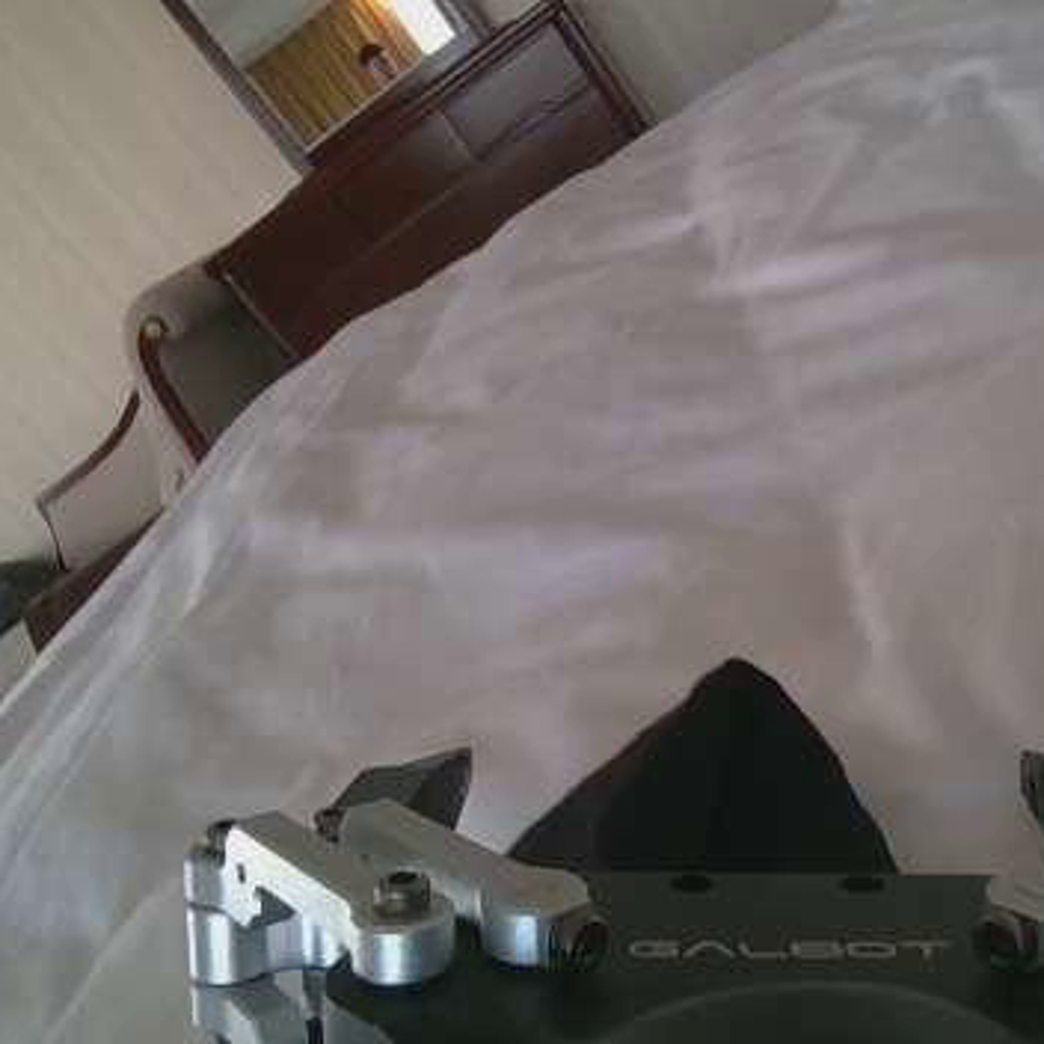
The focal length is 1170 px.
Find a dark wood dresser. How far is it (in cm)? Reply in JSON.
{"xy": [446, 158], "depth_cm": 295.7}
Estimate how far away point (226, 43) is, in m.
3.21
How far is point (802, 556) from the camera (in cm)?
33.0
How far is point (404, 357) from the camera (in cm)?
103.8
